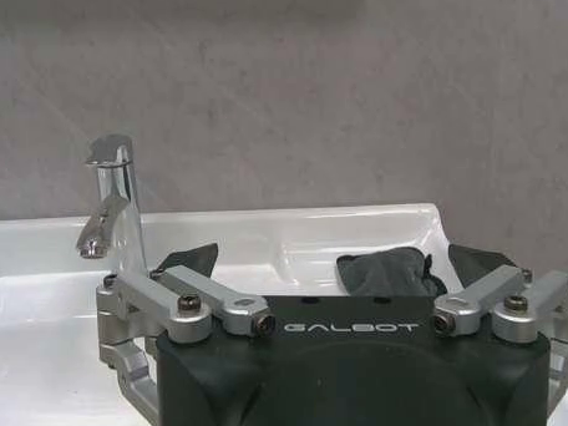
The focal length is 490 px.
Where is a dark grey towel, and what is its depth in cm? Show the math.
Position in the image: (397, 272)
Opposite edges: (339, 271), (429, 271)
Size in the image = 429 - 339 = 90 px
Real size ≈ 10.6 cm
Distance = focal length * real size / size in the image = 490 * 10.6 / 90 = 57.7 cm
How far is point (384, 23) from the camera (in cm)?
62.2
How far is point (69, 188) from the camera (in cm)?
63.0
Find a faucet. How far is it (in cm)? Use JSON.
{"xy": [123, 237], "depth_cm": 56.5}
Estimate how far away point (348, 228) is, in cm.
65.4
